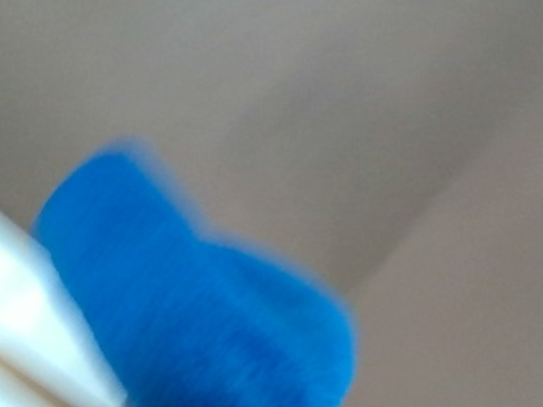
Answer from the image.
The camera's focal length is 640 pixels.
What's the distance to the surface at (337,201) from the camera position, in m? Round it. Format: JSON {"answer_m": 0.45}
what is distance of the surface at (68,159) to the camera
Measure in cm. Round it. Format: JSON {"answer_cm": 41}
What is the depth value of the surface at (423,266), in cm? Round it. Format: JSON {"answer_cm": 46}
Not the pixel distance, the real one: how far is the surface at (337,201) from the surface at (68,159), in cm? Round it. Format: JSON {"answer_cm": 18}
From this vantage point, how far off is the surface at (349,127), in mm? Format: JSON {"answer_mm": 448}
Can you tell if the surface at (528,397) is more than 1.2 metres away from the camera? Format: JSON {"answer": false}
